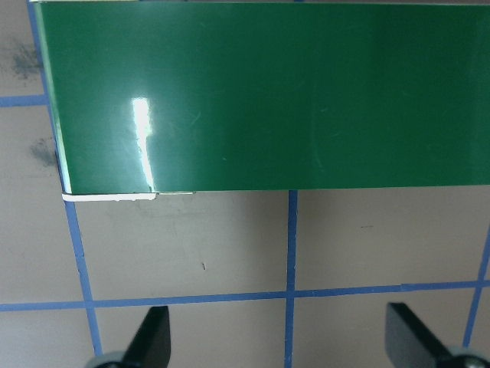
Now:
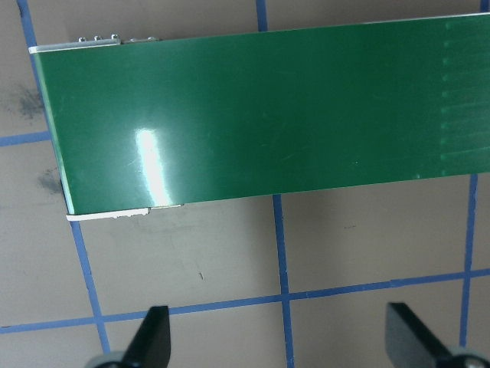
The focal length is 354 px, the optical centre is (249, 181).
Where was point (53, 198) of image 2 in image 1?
[46, 171]
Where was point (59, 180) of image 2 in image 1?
[54, 152]
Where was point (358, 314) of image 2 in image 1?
[363, 316]
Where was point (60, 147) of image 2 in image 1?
[59, 116]
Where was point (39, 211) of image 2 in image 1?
[29, 184]
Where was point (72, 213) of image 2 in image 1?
[69, 192]
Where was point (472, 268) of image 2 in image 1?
[485, 278]
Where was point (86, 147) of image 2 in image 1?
[89, 119]
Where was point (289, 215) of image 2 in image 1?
[304, 209]
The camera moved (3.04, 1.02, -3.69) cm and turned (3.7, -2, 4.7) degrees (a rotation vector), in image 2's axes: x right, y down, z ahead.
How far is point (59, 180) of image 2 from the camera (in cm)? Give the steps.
Match in image 1: (54, 152)
Lens distortion: small
Corrected for the turn = (54, 152) rotated by (-3.7, 2, -4.7) degrees = (69, 190)
Shift in x = 69 − 59 = 10 px
Pixels from centre = 69 − 249 = -180 px
Depth = (focal length × move right − pixels from centre × move ahead) / shift = (354 × 3.04 − (-180) × (-3.69)) / 10 = (1076.16 − 664.2) / 10 = 411.96 / 10 = 41.2 cm
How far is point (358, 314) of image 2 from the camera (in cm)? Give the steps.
Match in image 1: (363, 316)
Lens distortion: small
Corrected for the turn = (363, 316) rotated by (-3.7, 2, -4.7) degrees = (392, 334)
Shift in x = 392 − 358 = 34 px
Pixels from centre = 392 − 249 = 143 px
Depth = (focal length × move right − pixels from centre × move ahead) / shift = (354 × 3.04 − 143 × (-3.69)) / 34 = (1076.16 − (-527.67)) / 34 = 1603.83 / 34 = 47.2 cm
